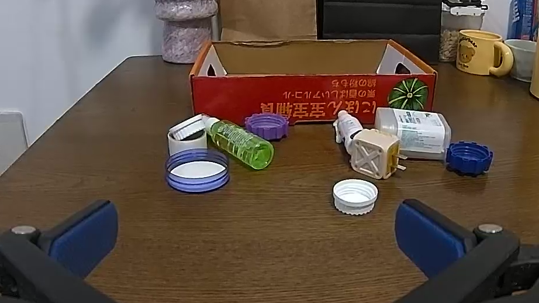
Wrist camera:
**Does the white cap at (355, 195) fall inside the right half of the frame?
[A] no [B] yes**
[B]

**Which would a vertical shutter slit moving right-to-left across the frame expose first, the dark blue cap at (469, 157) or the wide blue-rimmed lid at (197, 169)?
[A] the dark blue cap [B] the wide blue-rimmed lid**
[A]

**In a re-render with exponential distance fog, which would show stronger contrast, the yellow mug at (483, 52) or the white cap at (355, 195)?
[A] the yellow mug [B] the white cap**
[B]

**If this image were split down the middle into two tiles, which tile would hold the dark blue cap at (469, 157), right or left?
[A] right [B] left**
[A]

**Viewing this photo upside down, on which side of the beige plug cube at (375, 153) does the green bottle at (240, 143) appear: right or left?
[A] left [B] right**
[B]

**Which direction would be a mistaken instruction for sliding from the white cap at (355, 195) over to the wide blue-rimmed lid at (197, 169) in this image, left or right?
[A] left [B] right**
[B]

